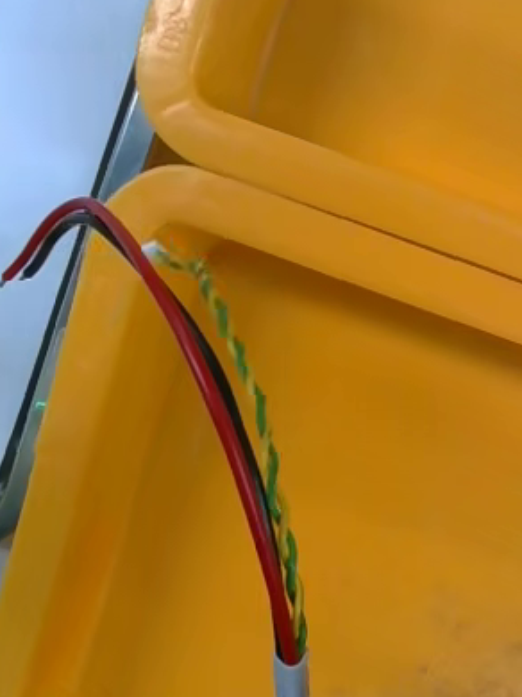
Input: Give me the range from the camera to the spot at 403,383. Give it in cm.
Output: 25.7 centimetres
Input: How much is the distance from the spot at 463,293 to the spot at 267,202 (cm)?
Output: 5.7 centimetres
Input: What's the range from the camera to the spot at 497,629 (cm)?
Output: 26.6 centimetres
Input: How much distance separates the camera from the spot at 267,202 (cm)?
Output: 18.9 centimetres
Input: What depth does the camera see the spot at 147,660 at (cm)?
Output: 29.0 centimetres
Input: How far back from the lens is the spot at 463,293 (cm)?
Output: 18.6 centimetres
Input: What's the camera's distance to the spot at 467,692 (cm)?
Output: 27.1 centimetres
